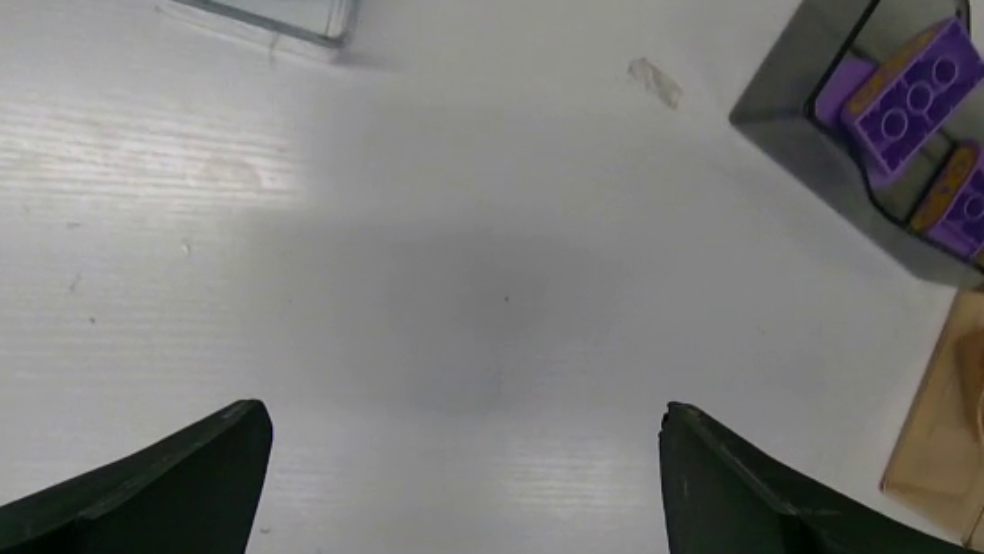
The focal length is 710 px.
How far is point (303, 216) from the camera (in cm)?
31.3
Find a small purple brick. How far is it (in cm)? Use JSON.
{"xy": [927, 79], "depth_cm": 30.0}
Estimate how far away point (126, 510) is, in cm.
9.6
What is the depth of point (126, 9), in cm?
28.1
